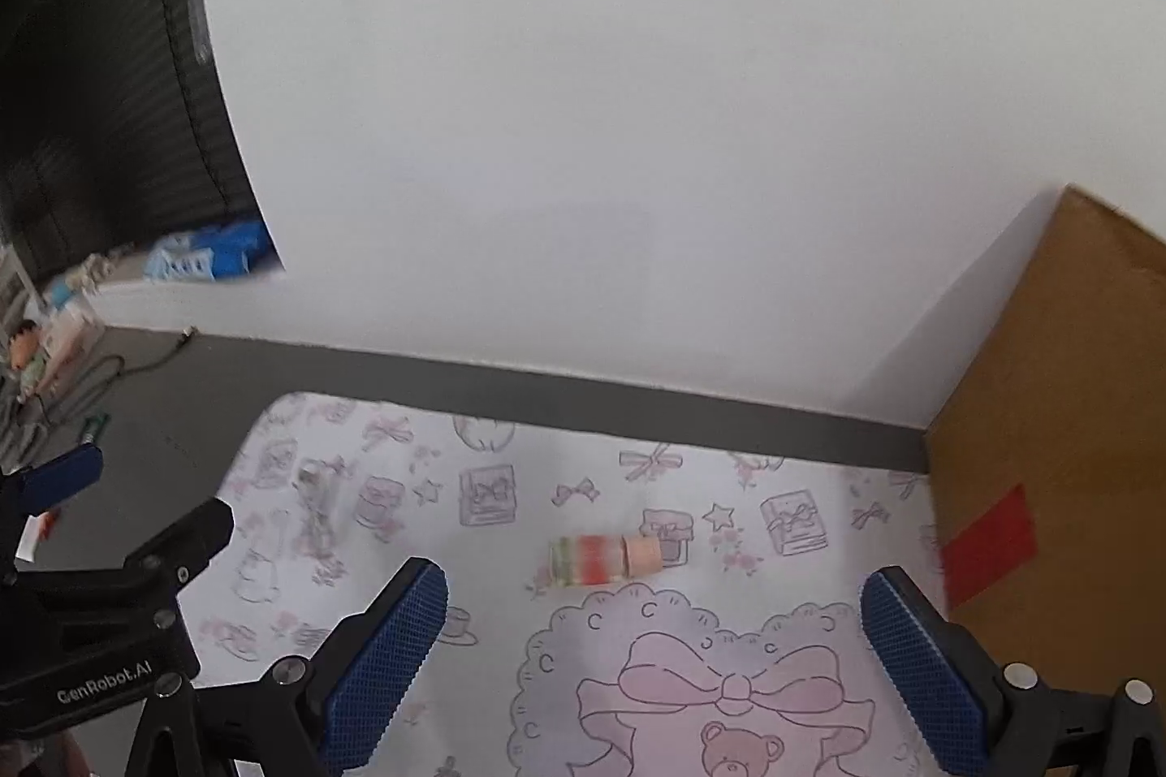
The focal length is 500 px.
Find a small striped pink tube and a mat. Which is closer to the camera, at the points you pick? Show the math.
Small striped pink tube: pixel (614, 558), depth ≈ 25.9 cm
Mat: pixel (504, 723), depth ≈ 21.7 cm
Depths: 21.7 < 25.9
Closer to the camera: mat
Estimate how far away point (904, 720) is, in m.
0.220
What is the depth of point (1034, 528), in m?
0.191
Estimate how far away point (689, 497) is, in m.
0.306
